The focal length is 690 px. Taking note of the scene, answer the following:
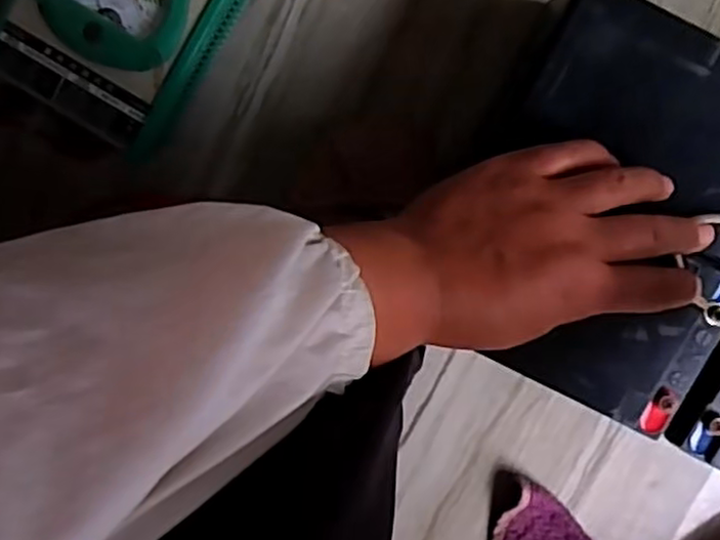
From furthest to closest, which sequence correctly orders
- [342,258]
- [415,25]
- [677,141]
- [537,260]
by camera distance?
[415,25] → [677,141] → [537,260] → [342,258]

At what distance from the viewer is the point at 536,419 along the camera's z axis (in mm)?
488

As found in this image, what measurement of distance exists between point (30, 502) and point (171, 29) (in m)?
0.31

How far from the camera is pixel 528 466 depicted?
494mm

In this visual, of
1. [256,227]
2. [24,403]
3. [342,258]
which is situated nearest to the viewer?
[24,403]

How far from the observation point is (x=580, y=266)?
0.30 m

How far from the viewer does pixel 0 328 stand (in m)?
0.16

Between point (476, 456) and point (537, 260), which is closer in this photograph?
point (537, 260)

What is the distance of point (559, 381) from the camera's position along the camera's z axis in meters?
0.37

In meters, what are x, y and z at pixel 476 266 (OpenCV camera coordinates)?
(0.051, -0.002, 0.299)

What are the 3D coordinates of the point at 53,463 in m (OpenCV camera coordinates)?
(-0.059, 0.037, 0.137)

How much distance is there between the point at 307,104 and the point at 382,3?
8.0cm

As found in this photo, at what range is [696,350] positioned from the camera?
1.208 feet

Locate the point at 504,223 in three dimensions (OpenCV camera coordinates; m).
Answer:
(0.064, -0.021, 0.305)

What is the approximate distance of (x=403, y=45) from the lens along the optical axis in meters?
0.43

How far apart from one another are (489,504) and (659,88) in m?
0.31

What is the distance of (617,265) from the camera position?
0.31 m

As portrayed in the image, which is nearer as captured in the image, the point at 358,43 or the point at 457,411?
the point at 358,43

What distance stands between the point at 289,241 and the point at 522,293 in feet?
0.40

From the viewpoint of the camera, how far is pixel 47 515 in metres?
0.13

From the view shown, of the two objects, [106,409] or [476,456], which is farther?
[476,456]

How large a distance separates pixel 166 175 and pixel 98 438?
12.45 inches

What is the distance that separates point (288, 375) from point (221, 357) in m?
0.04
